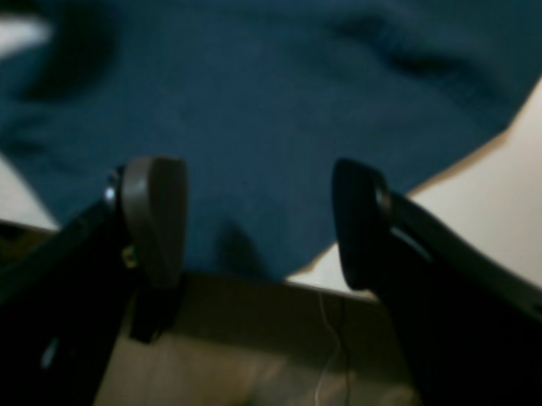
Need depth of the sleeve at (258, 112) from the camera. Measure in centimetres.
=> 14.5 cm
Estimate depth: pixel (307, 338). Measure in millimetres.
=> 966 mm
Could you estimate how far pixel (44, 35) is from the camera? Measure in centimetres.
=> 13.5 cm
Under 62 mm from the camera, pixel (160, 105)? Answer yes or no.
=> no
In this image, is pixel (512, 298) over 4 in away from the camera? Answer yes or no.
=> no
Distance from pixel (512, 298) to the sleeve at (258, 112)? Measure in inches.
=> 4.6 in
